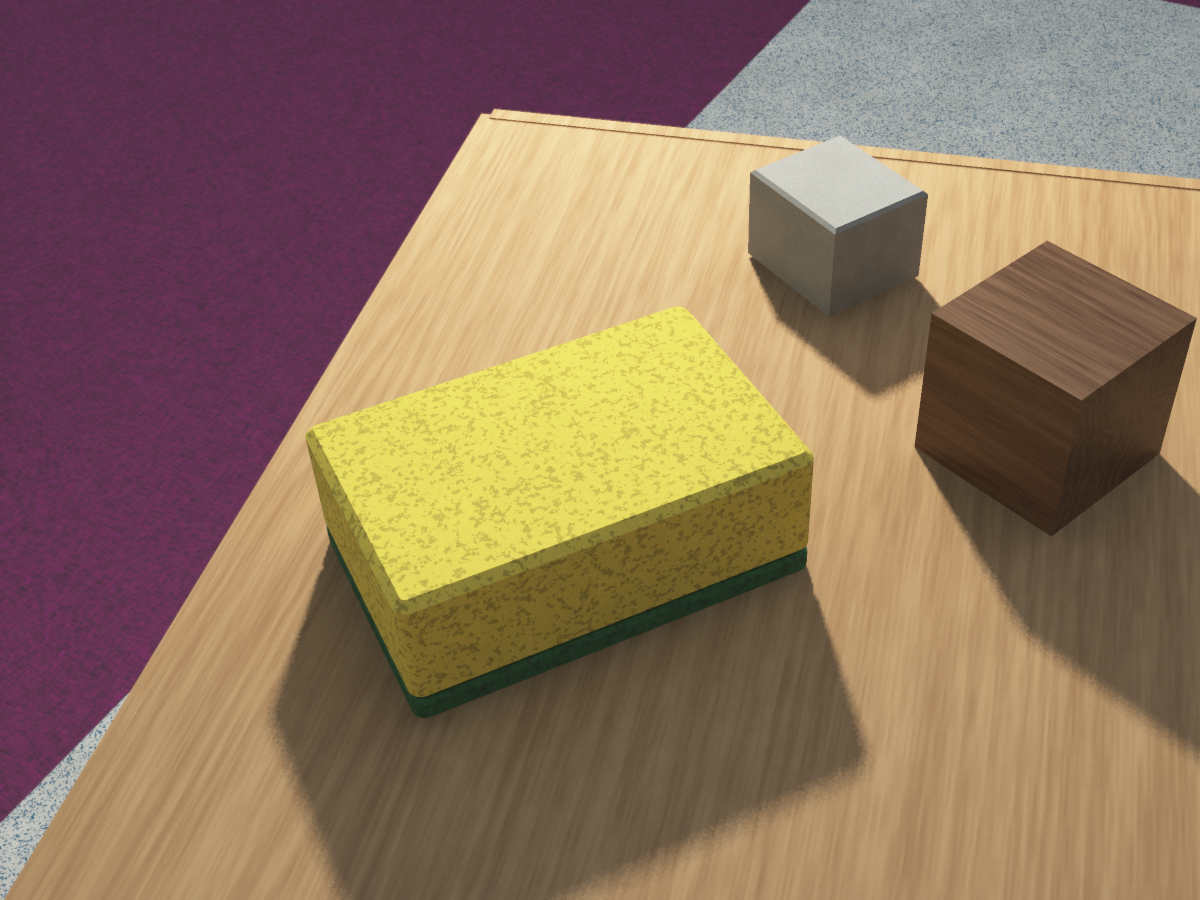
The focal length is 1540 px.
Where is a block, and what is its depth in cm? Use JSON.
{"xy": [1050, 384], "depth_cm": 33.1}
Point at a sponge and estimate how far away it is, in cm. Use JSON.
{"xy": [559, 505], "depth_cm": 31.8}
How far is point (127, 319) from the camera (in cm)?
246.1
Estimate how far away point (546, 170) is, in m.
0.478
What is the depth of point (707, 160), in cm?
47.8
